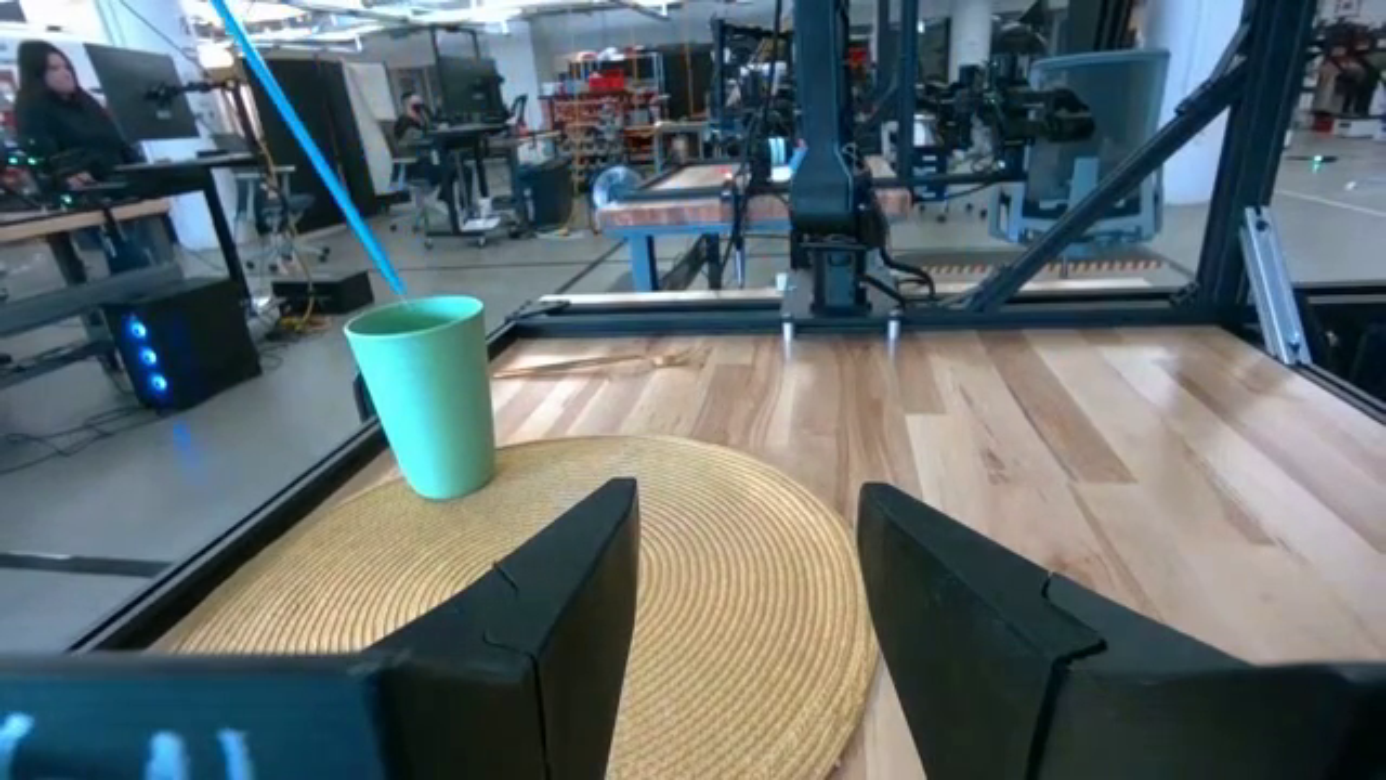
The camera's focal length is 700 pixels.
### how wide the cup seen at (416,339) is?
68 mm

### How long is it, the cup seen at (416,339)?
137 mm

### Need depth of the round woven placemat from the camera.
324 mm

